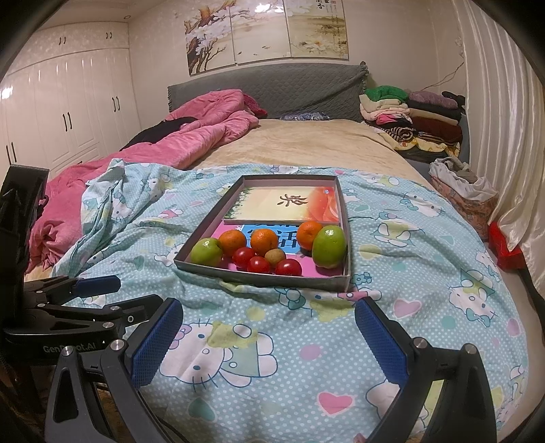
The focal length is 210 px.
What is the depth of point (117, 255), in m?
0.33
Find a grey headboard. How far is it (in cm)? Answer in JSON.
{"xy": [284, 88], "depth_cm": 163.4}
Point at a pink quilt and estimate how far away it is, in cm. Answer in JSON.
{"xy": [216, 117], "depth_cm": 136.4}
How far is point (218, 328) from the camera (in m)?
0.21
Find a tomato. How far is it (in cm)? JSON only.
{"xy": [288, 266], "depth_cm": 23.7}
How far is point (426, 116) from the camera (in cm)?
105.7
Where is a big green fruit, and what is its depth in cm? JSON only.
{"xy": [330, 242], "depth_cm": 23.9}
